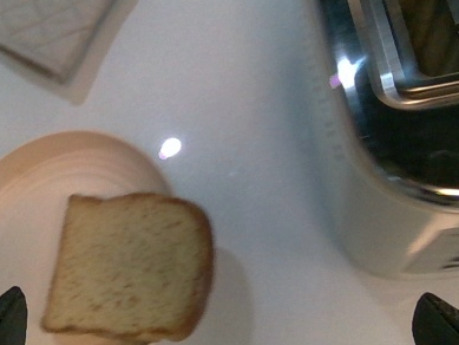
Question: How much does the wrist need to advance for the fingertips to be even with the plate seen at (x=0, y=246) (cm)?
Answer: 27.0

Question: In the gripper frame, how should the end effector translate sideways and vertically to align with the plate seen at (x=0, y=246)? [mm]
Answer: 172 left, then 178 down

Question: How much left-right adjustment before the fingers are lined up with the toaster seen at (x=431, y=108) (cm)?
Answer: 9.0 right

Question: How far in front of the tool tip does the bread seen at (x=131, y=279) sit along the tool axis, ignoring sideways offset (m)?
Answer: 0.191

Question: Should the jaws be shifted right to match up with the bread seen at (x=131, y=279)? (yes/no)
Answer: no

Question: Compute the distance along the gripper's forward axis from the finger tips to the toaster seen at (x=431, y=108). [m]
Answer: 0.102

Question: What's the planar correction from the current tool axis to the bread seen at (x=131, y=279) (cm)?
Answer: 4.4 left, then 15.0 down

